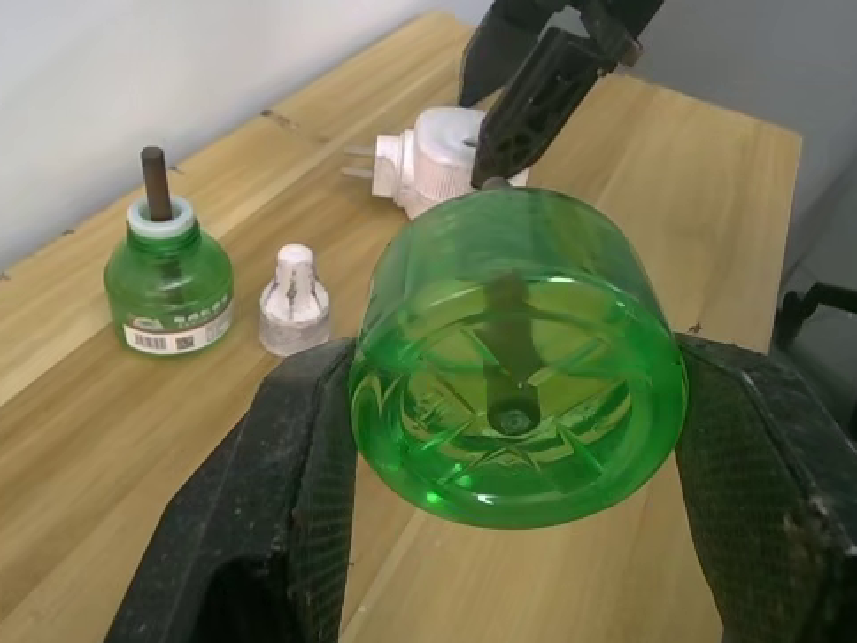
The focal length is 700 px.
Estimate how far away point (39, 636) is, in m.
0.186
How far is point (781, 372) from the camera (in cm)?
7.9
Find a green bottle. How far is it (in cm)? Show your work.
Pixel: (519, 383)
Opposite edges: (356, 357), (680, 357)
Apparent size = 680 − 356 = 324 px
Actual size ≈ 4.0 cm
Distance = focal length × actual size ÷ apparent size = 700 × 4.0 ÷ 324 = 8.6 cm
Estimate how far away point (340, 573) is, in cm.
8.2
